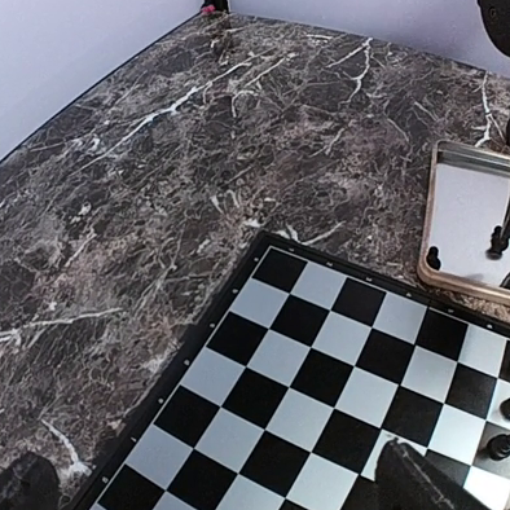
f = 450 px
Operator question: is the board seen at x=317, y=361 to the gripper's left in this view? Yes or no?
no

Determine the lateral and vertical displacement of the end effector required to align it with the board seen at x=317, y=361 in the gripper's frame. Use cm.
6.7 cm right, then 9.6 cm down

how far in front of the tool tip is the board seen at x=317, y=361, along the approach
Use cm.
approximately 15.8 cm

